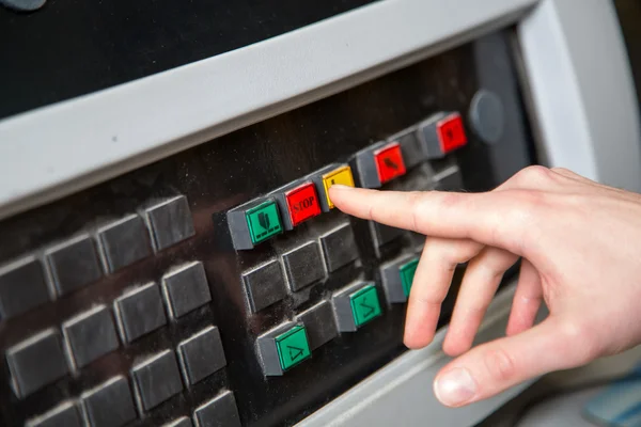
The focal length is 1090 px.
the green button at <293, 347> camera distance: 429 mm.
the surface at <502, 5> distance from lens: 487 mm.
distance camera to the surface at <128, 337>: 387 mm.
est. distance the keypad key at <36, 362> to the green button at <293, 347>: 105 mm.
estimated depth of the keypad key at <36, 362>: 366 mm.
